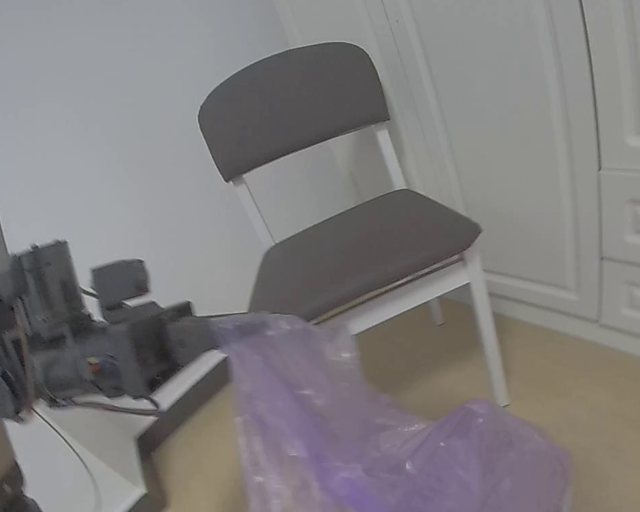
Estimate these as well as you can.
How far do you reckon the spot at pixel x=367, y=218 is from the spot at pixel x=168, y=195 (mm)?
695 mm.
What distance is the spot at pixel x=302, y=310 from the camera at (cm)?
50 cm.
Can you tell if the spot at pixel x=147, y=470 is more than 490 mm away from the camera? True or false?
True.
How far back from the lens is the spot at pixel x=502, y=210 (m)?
0.72 m.
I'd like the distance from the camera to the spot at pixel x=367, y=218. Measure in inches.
28 in.
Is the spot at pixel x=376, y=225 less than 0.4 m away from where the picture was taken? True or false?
False.
